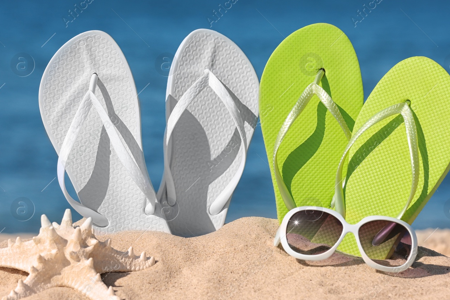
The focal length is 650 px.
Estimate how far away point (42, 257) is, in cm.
55.0
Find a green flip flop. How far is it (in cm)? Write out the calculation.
Position in the image: (399, 146)
Edges: (350, 254), (437, 65)
Size in pixels = √((437 − 350)² + (254 − 65)²) = 208 px
Real size ≈ 20.6 cm
Depth = focal length × real size / size in pixels = 650 × 20.6 / 208 = 64.4 cm
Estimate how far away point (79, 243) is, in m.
0.56
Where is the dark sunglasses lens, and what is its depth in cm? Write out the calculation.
Position in the image: (313, 232)
Edges: (287, 235), (343, 228)
Size in pixels = √((343 − 287)² + (235 − 228)²) = 56 px
Real size ≈ 5.4 cm
Depth = focal length × real size / size in pixels = 650 × 5.4 / 56 = 62.7 cm
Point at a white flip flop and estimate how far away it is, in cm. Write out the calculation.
Position in the image: (206, 131)
Edges: (192, 235), (218, 34)
Size in pixels = √((218 − 192)² + (235 − 34)²) = 203 px
Real size ≈ 24.2 cm
Depth = focal length × real size / size in pixels = 650 × 24.2 / 203 = 77.5 cm
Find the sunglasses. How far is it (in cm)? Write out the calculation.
Position in the image: (333, 231)
Edges: (277, 230), (417, 247)
Size in pixels = √((417 − 277)² + (247 − 230)²) = 141 px
Real size ≈ 13.3 cm
Depth = focal length × real size / size in pixels = 650 × 13.3 / 141 = 61.3 cm
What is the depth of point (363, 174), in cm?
66.5
